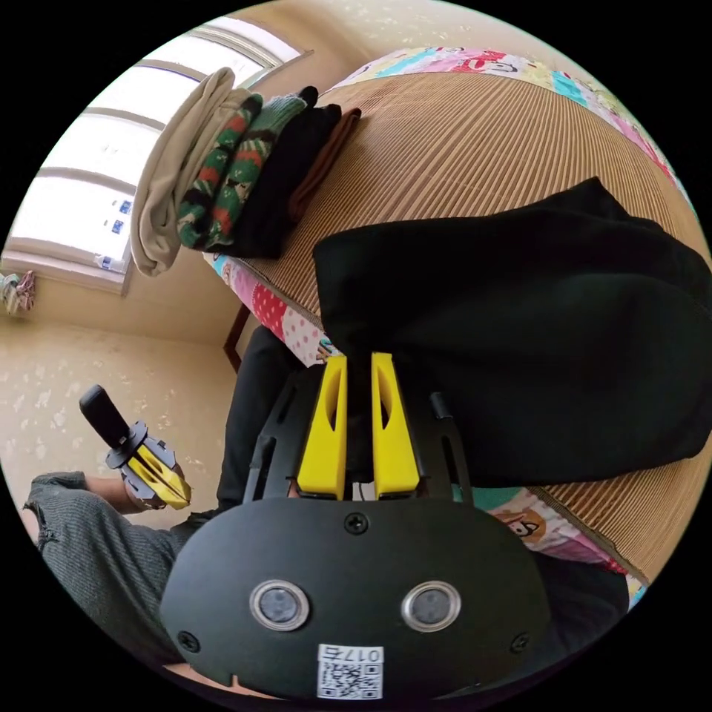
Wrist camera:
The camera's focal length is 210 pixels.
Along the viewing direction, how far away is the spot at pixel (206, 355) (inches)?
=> Depth: 49.2 inches.
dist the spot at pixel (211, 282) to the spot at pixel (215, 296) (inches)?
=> Close to 4.2 inches.
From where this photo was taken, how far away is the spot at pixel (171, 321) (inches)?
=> That's 41.9 inches.
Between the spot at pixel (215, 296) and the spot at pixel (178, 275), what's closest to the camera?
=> The spot at pixel (178, 275) sits closer.
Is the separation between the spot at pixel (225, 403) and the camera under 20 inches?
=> no
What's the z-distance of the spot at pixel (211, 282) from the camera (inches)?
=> That's 45.0 inches.
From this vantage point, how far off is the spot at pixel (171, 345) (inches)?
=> 42.3 inches or so.
